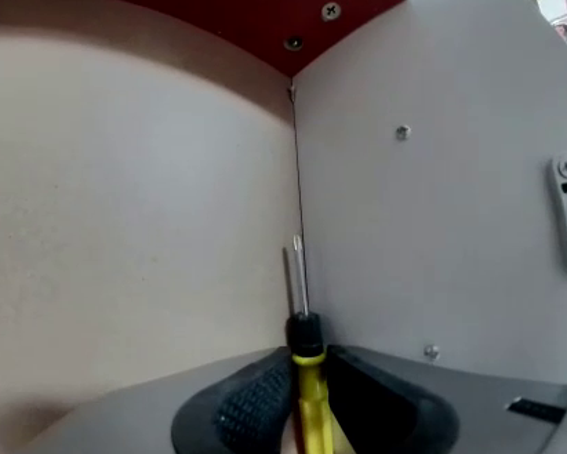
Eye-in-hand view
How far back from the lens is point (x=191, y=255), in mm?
~80 mm

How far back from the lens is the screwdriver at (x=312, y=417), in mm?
~88 mm

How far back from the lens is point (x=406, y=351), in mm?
~76 mm

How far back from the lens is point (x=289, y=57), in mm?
~125 mm

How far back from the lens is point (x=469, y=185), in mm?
~58 mm

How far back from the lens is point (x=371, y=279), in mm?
~84 mm

